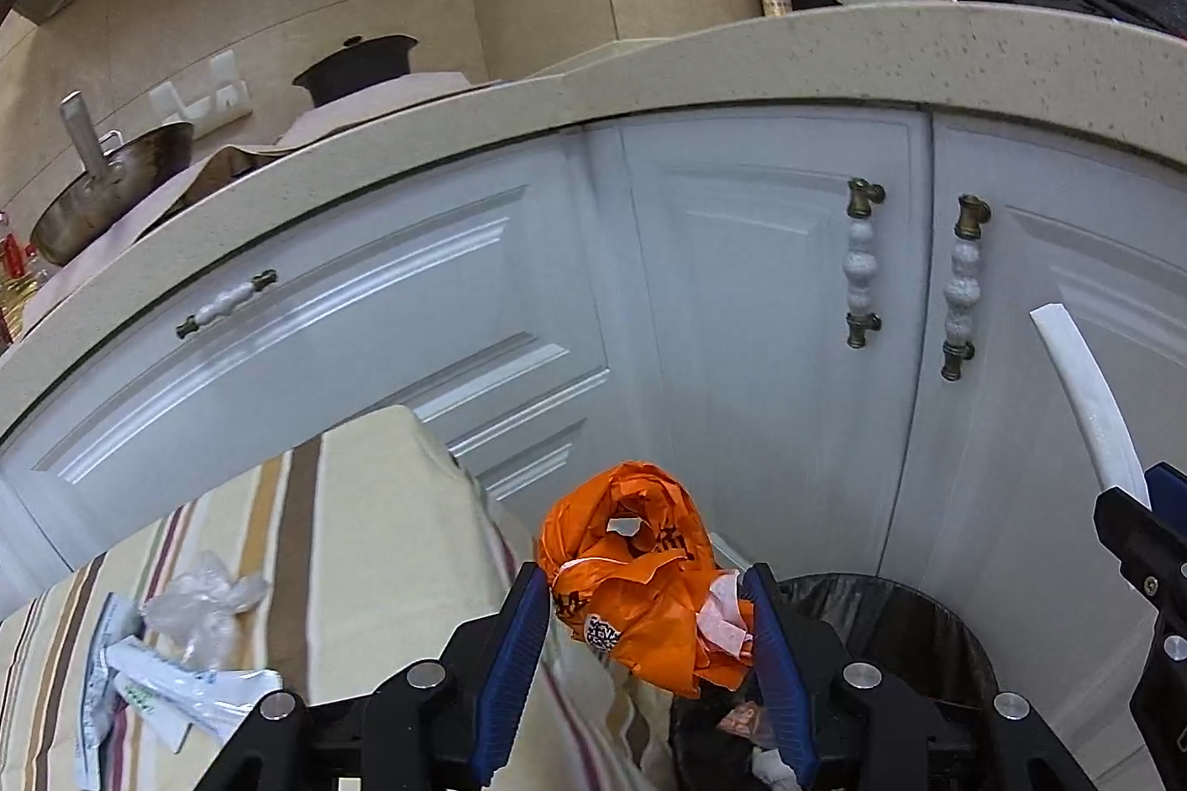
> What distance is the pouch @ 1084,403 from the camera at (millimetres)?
117 millimetres
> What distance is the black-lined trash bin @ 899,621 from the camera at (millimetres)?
412 millimetres
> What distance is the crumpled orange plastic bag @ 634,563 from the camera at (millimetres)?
108 millimetres
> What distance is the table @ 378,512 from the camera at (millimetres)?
256 millimetres
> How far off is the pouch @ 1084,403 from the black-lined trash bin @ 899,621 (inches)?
13.9 inches
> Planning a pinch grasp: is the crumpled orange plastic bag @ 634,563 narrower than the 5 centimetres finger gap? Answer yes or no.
Yes
